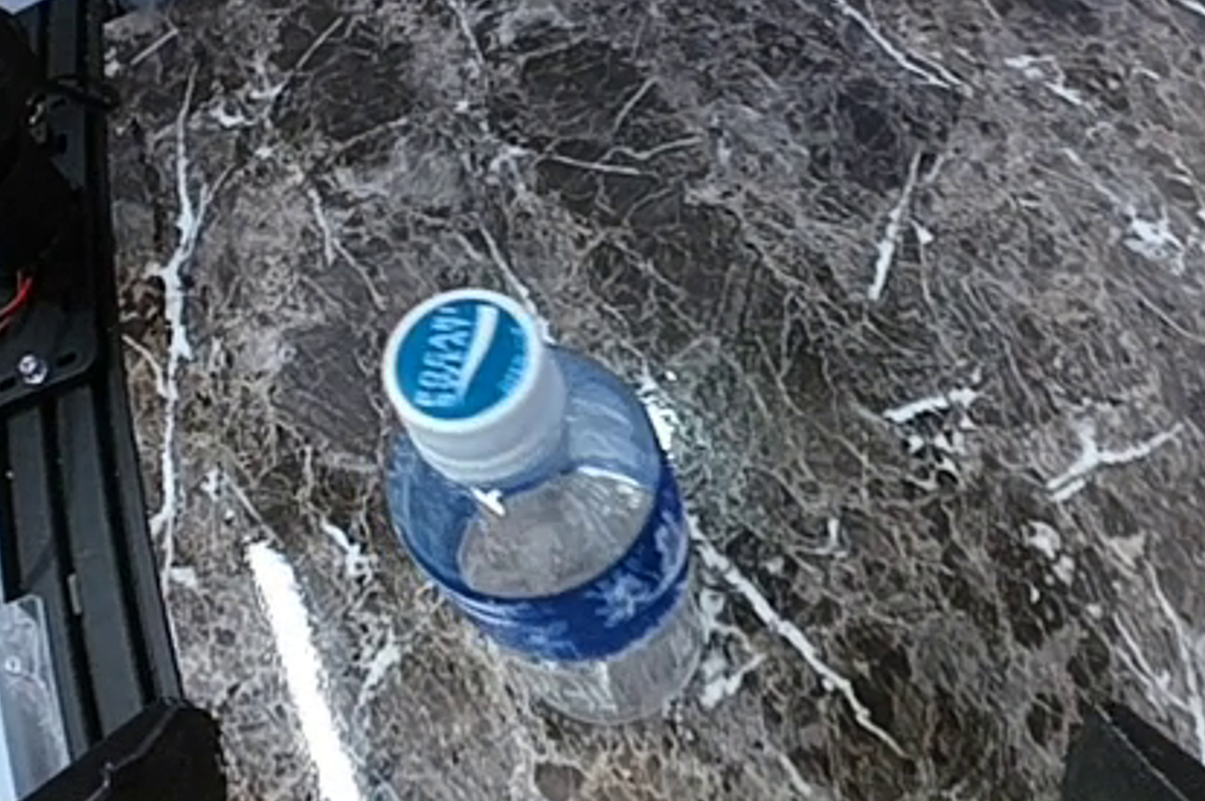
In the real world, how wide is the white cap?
approximately 0.028 meters
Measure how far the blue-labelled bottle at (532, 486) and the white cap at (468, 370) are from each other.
approximately 0.032 meters
